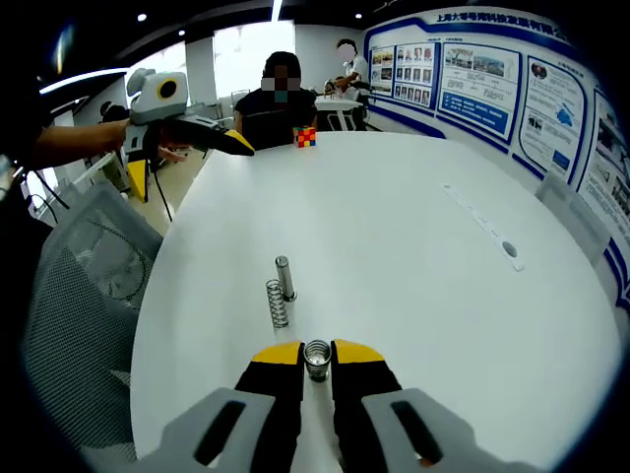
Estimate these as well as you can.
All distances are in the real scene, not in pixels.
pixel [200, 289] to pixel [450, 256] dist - 334 mm.
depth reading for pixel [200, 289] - 217 mm.
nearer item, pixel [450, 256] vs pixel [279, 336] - Pixel [279, 336].
